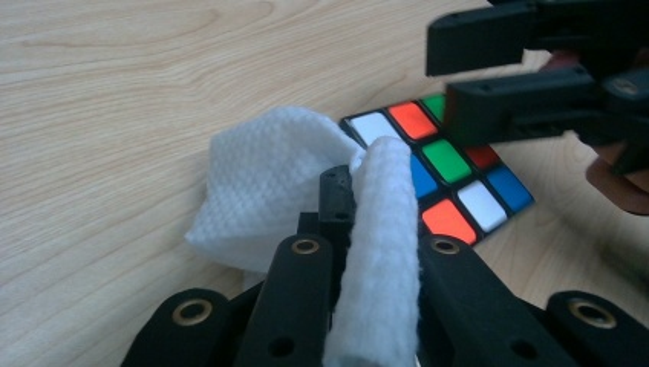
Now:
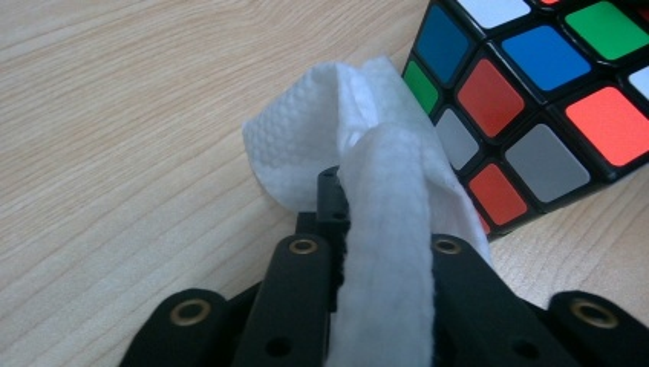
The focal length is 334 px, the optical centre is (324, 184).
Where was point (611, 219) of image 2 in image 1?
hidden
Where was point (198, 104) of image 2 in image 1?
[134, 169]
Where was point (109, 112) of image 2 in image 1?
[35, 168]
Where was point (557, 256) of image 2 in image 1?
hidden
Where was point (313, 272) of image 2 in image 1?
on the gripper
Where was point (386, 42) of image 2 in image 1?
hidden
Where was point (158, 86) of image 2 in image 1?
[94, 147]
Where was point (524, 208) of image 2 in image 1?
hidden
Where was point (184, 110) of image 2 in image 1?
[120, 173]
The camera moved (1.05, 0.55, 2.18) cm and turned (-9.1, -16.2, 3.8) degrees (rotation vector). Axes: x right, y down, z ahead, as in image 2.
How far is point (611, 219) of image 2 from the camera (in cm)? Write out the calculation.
Same point in image 1: hidden, so can't triangulate
Depth by eye ≈ 11.7 cm
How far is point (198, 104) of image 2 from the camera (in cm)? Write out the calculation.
Same point in image 1: (134, 169)
Lens distortion: small
Corrected for the turn = (134, 169) rotated by (9.1, 16.2, -3.8) degrees = (240, 128)
Disparity in x = 240 - 198 = 42 px
Pixels from centre = 240 - 324 = -84 px
Depth = (focal length × move right - pixels from centre × move ahead) / disparity = (334 × 1.05 - (-84) × 2.18) / 42 = (350.7 - (-183.12)) / 42 = 533.82 / 42 = 12.7 cm
